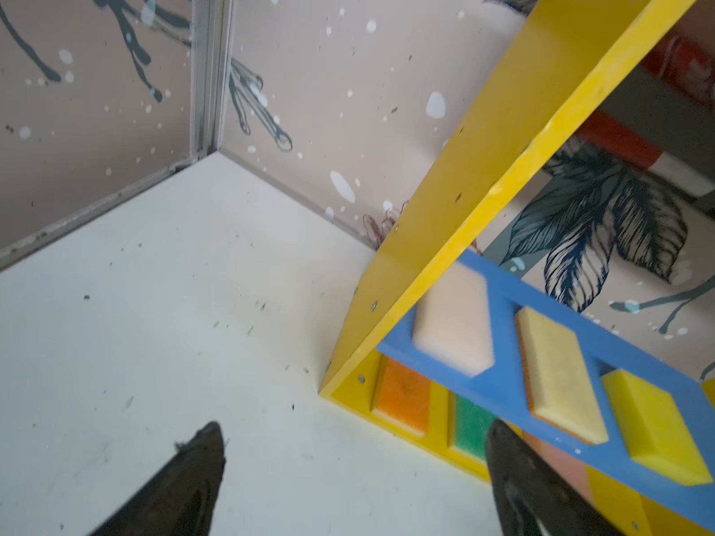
Query: what's the real distance the spot at pixel 432,234 to the spot at pixel 27,104
Result: 437 millimetres
Query: Tell me the distance from the viewpoint to the spot at pixel 432,234.
Result: 225 millimetres
Query: What distance separates the spot at pixel 516,375 from the spot at pixel 476,215?
Result: 215 millimetres
Query: What distance is the spot at pixel 516,375 from the camera at?
Result: 312 millimetres
Query: Is the spot at pixel 490,51 or is the spot at pixel 476,215 the farther one from the camera?
Result: the spot at pixel 490,51
Query: Find which of the spot at pixel 468,173 and the spot at pixel 170,515 lies farther from the camera.
Result: the spot at pixel 468,173
